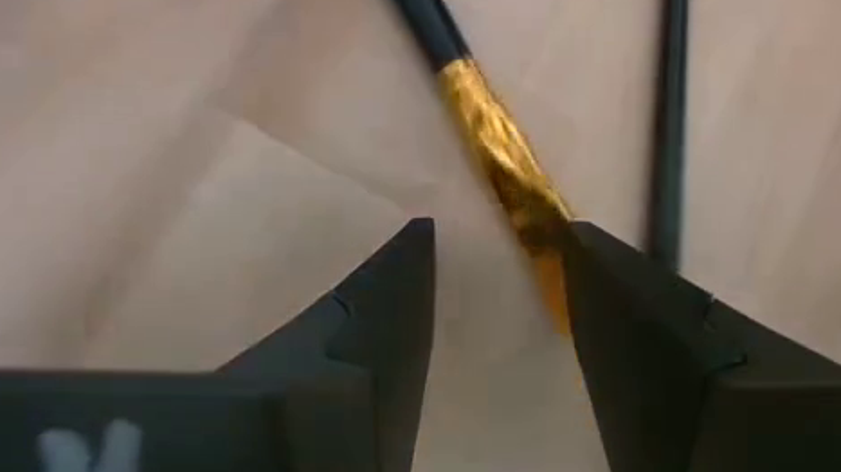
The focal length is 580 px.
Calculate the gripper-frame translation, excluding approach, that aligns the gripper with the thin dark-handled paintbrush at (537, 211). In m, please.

0.006 to the right, then 0.011 up

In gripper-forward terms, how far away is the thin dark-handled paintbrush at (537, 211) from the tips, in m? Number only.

0.010

